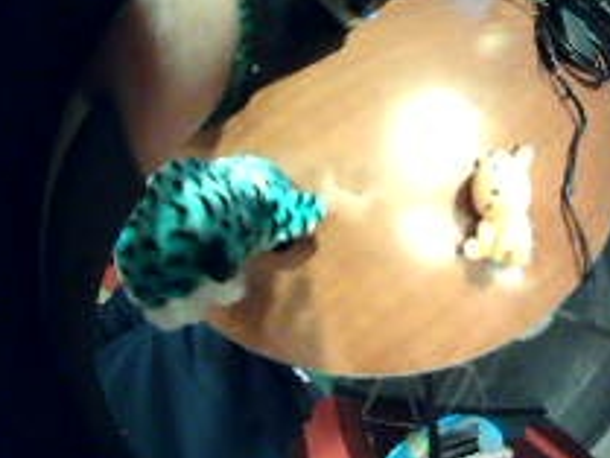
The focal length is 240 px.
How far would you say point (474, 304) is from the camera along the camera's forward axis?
170 millimetres

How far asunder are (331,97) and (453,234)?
16.9 cm

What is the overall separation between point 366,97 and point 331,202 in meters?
0.10

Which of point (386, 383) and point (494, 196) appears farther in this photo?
point (386, 383)

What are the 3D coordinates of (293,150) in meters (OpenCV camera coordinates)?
(-0.014, -0.068, 0.210)

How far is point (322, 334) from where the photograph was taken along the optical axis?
20.7 cm

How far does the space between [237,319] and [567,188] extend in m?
0.38

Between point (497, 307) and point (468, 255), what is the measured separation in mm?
72

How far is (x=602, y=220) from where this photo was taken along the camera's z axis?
0.12m

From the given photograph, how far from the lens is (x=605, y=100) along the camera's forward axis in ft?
0.34

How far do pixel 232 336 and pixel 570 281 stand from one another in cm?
37.4

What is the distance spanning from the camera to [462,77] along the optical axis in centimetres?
17.1

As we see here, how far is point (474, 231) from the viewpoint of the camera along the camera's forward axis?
17.1cm

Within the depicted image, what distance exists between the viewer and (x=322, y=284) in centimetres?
20.6

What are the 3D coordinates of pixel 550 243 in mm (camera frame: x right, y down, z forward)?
(237, 16, 146)

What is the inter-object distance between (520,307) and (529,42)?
13.65 inches

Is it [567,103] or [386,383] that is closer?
[567,103]

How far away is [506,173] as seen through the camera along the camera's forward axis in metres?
0.13

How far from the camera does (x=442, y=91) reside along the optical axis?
177mm

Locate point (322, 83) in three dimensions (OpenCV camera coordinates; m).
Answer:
(0.004, -0.136, 0.205)

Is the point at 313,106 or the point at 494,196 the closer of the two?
the point at 494,196
